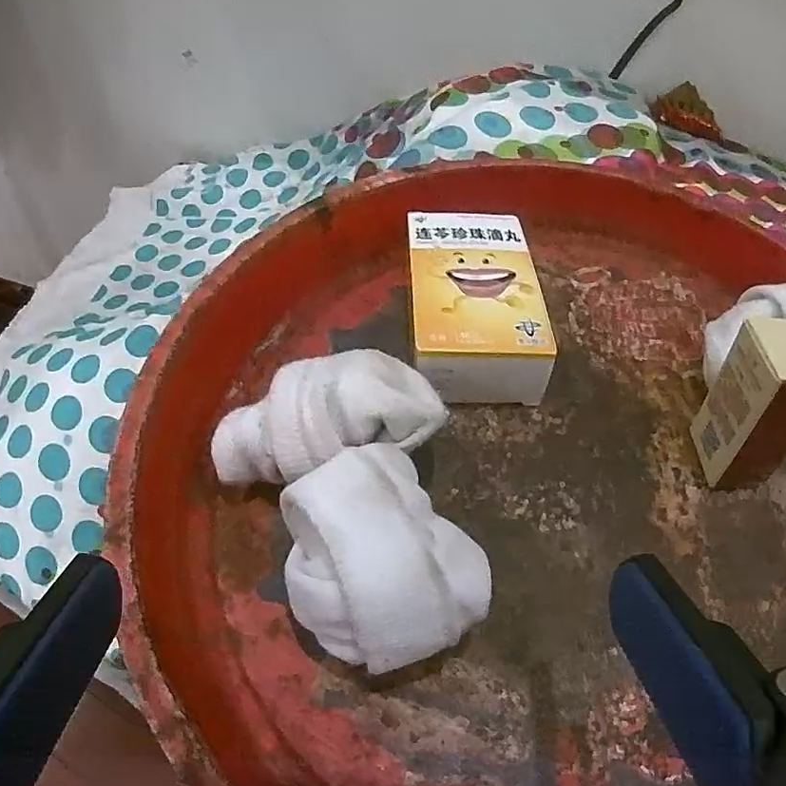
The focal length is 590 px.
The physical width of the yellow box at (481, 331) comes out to five centimetres.
